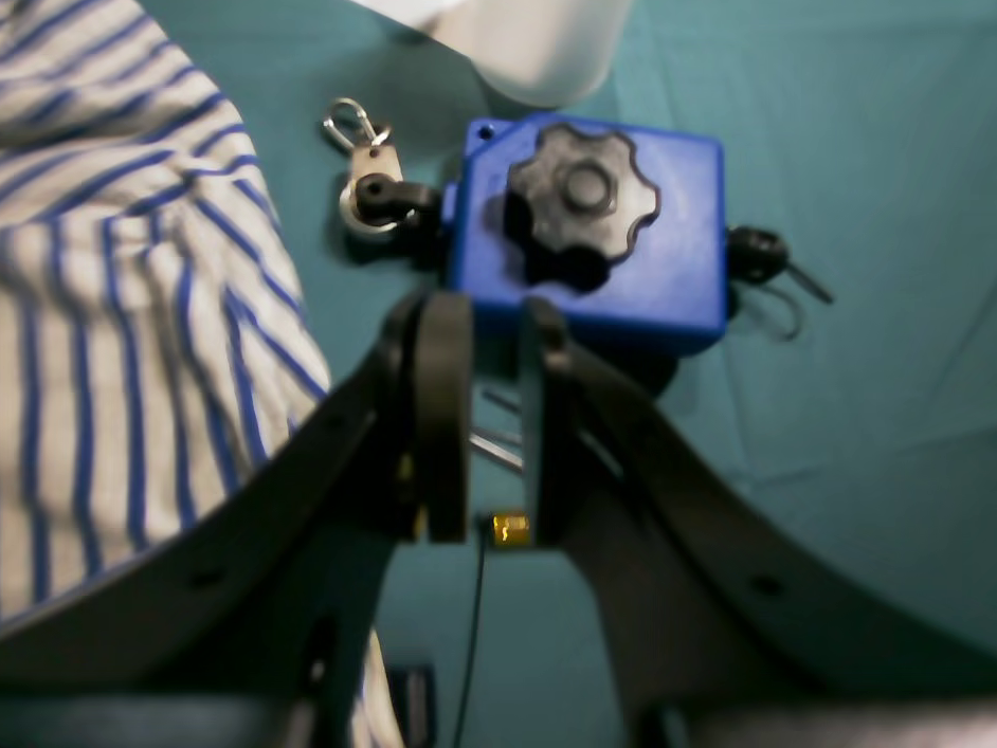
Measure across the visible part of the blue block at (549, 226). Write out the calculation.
True span ~ 12.3 cm
Edges: (448, 215), (723, 247)
Span in the image = sqrt((723 - 448)**2 + (247 - 215)**2) = 277 px
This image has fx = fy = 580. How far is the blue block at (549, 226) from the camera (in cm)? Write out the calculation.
Distance = focal length * true span / span in the image = 580 * 12.3 / 277 = 25.8 cm
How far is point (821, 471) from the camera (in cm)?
29.6
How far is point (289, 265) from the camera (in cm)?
26.2
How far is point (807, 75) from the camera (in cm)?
33.8
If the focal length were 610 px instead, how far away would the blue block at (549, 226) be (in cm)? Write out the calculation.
Distance = focal length * true span / span in the image = 610 * 12.3 / 277 = 27.1 cm
